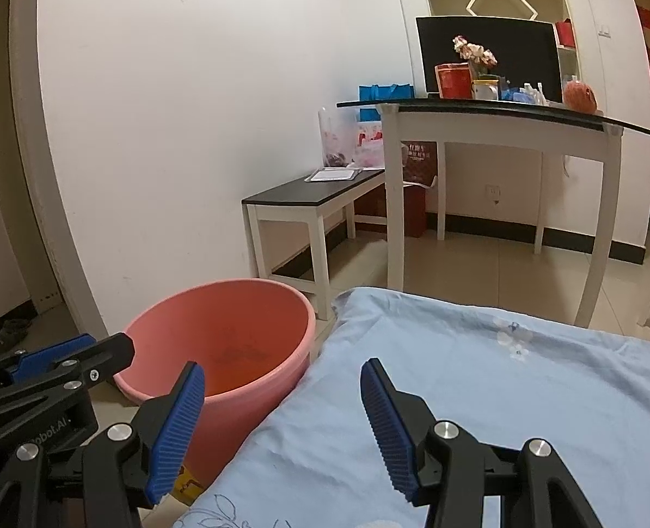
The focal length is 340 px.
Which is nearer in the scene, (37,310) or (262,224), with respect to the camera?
(262,224)

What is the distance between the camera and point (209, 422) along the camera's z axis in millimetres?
244

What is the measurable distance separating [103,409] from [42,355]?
975mm

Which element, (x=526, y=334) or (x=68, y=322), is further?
(x=68, y=322)

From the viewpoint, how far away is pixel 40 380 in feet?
0.278

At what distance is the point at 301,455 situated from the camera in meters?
0.218

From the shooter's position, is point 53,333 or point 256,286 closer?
point 256,286

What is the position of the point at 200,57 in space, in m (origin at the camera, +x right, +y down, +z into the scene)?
(-0.382, -0.684, 0.887)

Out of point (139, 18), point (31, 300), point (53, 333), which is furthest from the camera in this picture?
point (31, 300)

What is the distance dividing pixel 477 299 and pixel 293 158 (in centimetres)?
100.5

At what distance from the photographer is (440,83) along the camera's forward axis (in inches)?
56.19

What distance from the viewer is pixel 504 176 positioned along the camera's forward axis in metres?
1.709

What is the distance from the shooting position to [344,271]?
1.624m

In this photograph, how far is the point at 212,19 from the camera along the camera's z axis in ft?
2.899

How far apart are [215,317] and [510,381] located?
36.9 cm

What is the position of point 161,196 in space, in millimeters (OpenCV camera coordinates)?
(-464, -201, 869)

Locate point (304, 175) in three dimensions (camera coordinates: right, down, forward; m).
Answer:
(-0.094, -0.421, 1.555)

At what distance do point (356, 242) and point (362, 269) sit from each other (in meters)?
0.341

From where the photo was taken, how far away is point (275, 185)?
136.9 cm

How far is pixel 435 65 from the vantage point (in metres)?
1.411

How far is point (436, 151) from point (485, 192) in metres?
0.391

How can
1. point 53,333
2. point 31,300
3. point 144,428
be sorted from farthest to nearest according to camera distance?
point 31,300, point 53,333, point 144,428

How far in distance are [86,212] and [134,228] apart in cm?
15.3
